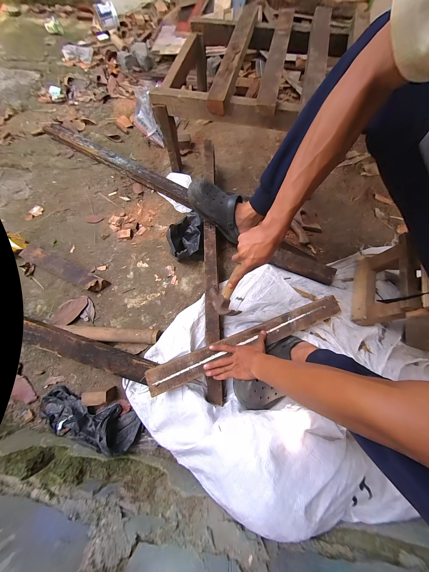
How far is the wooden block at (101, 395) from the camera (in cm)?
54.8
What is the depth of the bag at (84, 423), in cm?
52.0
